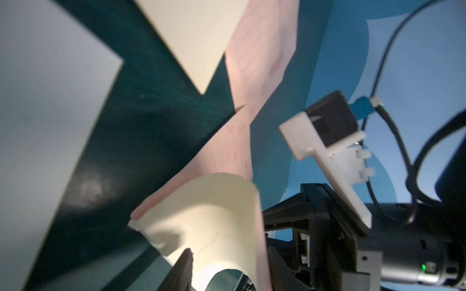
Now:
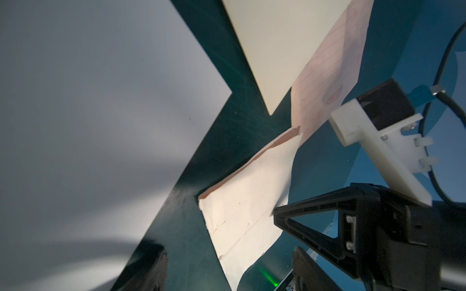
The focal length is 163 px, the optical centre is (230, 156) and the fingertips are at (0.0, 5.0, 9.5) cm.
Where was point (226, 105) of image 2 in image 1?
[119, 86]
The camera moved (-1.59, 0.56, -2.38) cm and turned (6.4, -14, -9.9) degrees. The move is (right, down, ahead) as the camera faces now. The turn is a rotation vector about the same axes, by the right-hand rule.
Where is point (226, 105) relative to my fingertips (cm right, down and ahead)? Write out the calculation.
Match in image 1: (119, 86)
Lens distortion: small
Corrected for the turn = (119, 86) rotated by (-6.4, 14, 9.9) degrees = (183, 101)
Disparity in x = 183 - 226 = -43 px
Pixels from centre = 183 - 230 = -47 px
Depth = (focal length * move right - pixels from centre * move ahead) / disparity = (163 * (-1.59) - (-47) * (-2.38)) / (-43) = (-259.17 - 111.86) / (-43) = -371.03 / (-43) = 8.6 cm
Right of the camera = (x - centre x) * depth / focal length = (226 - 230) * 8.6 / 163 = -0.2 cm
Down from the camera = (y - centre y) * depth / focal length = (105 - 156) * 8.6 / 163 = -2.7 cm
Offset = (right, down, depth) - fingertips = (-0.2, -2.7, 8.6) - (0.0, 5.0, 9.5) = (-0.2, -7.7, -0.9) cm
Between the fingers? no
